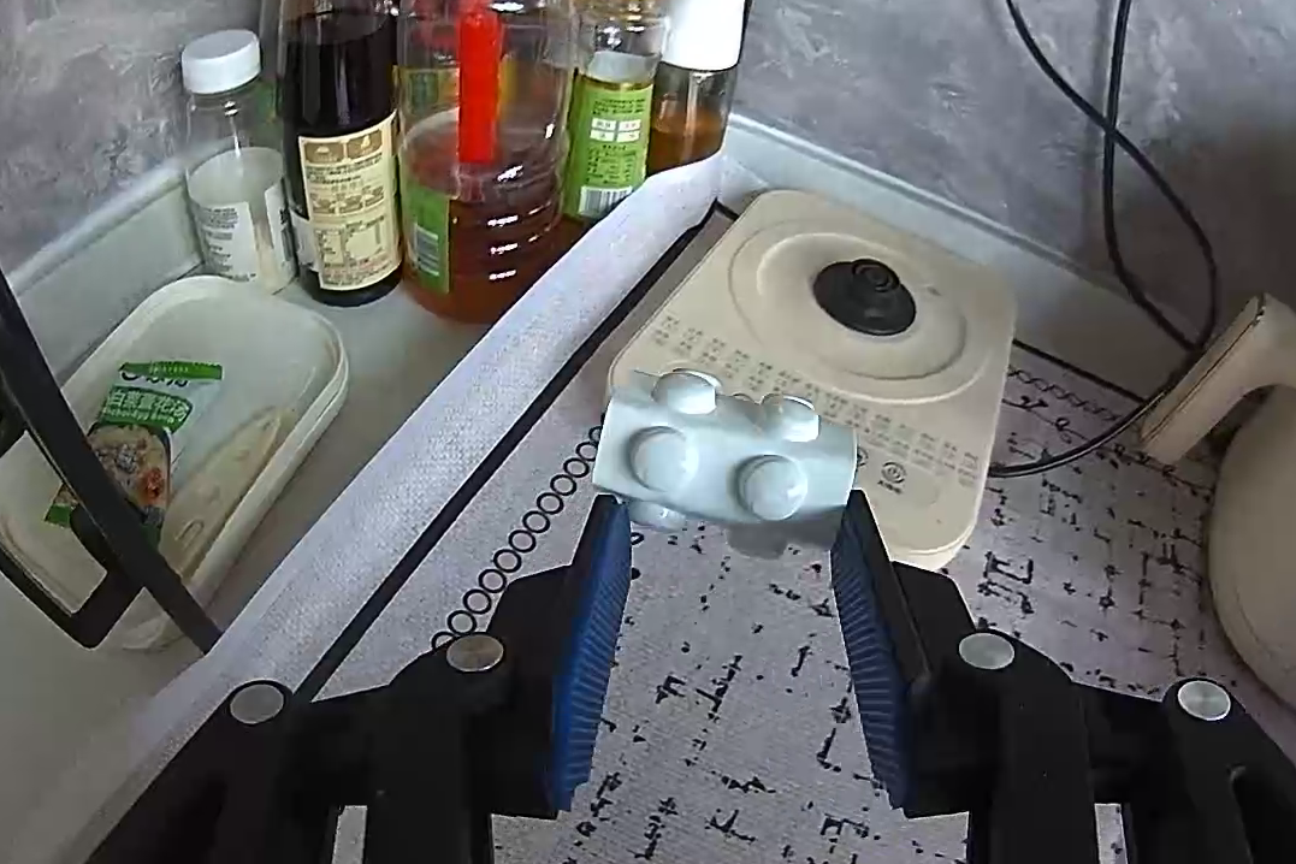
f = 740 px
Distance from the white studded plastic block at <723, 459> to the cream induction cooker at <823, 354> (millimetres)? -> The distance is about 246 millimetres.
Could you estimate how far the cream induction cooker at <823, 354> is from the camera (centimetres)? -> Somewhere near 35.4 centimetres.
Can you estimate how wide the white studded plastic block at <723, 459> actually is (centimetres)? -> Best guess: 2.0 centimetres.
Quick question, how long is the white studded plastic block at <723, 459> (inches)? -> 1.6 inches end to end.
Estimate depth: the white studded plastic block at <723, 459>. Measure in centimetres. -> The white studded plastic block at <723, 459> sits about 11.3 centimetres away.
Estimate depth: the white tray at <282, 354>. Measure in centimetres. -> About 29.7 centimetres from the camera.
